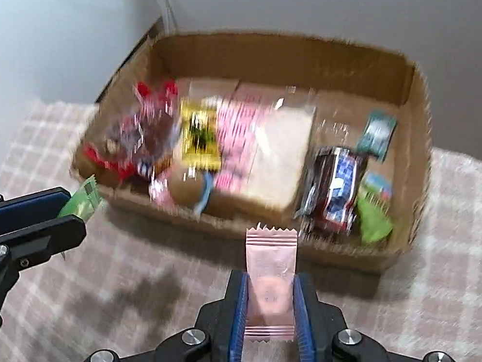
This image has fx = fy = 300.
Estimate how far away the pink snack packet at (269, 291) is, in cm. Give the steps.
Real size ≈ 4.8 cm
Opposite edges: (268, 337), (271, 228)
Size in the image = √((271 − 268)² + (337 − 228)²) = 109 px
Depth = focal length × real size ÷ size in the image = 300 × 4.8 ÷ 109 = 13.2 cm
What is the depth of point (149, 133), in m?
0.211
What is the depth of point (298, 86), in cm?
27.0
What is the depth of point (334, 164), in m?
0.208
